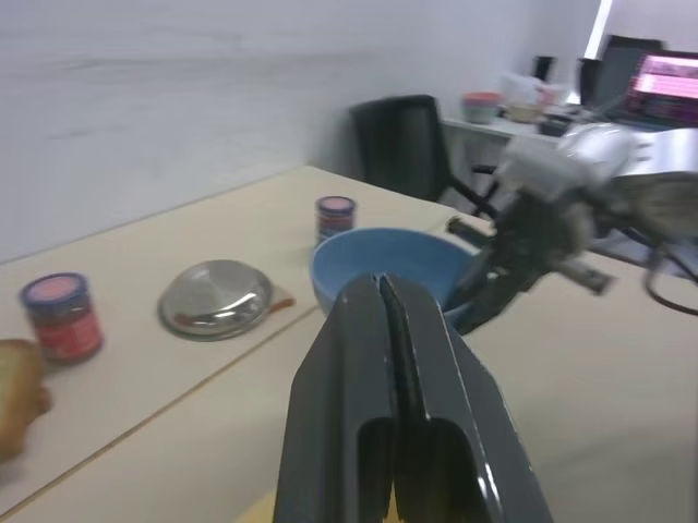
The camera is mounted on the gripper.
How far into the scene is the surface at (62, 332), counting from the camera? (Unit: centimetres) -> It's roughly 38.3 cm from the lens.
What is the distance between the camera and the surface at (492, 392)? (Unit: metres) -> Looks like 0.065 m.
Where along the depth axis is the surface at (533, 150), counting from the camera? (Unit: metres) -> Its depth is about 0.265 m.
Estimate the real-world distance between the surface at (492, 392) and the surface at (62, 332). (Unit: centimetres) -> About 42.6 cm, straight-line.
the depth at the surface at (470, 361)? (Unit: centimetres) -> 6.9 cm, roughly.
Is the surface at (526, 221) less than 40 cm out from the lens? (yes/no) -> Yes.
